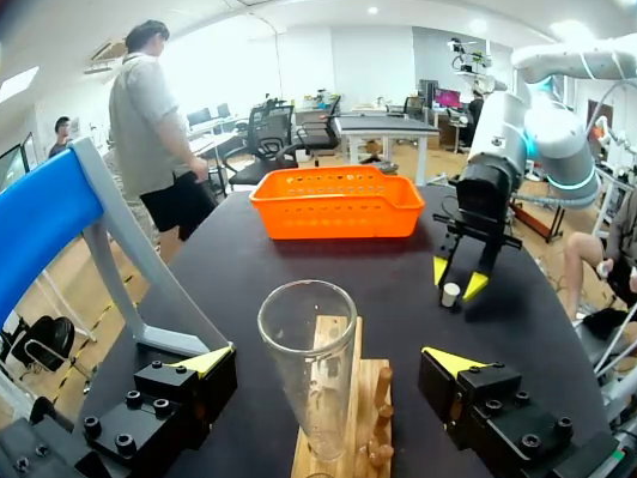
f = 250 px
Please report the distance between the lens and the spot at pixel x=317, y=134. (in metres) 2.785 m from the camera.
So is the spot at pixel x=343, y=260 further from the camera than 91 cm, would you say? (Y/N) N
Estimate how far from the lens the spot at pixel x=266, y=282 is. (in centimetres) 36.9 cm or so.
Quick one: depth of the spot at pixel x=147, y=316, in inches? Approximately 12.7 in.
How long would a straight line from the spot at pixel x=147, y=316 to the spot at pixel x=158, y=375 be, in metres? Around 0.346 m, point to point.
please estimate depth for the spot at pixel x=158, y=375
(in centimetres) Depth: 6.4 cm.
